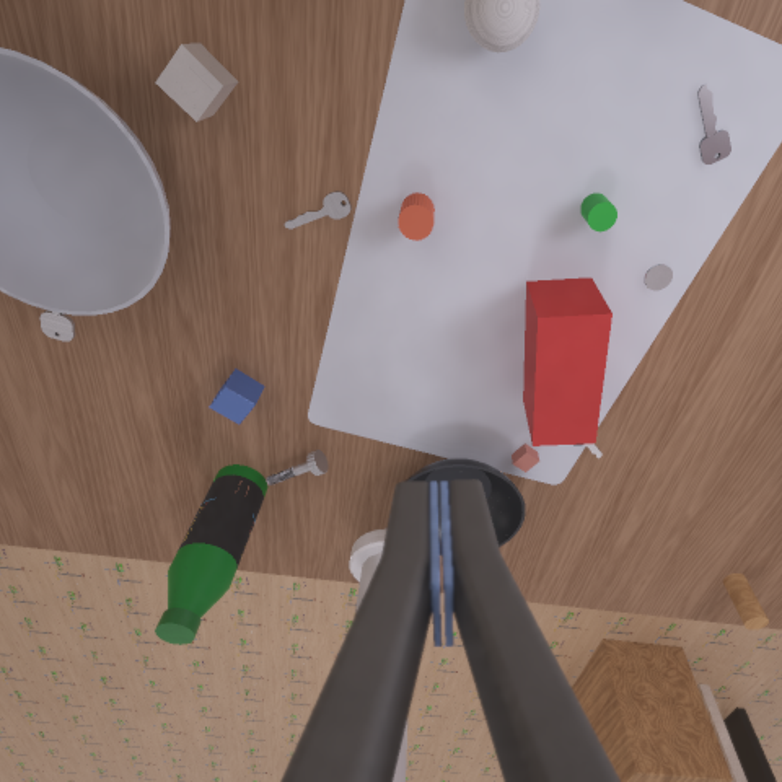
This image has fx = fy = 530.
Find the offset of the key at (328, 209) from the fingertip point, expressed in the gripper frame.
Left: 74 mm, then up: 11 mm, then forward: 298 mm.

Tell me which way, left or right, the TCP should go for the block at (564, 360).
Right.

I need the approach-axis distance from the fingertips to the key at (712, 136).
287 mm.

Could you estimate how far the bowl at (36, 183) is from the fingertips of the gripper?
413 mm.

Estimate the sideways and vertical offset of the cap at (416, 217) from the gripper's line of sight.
Left: 10 mm, then up: 12 mm.

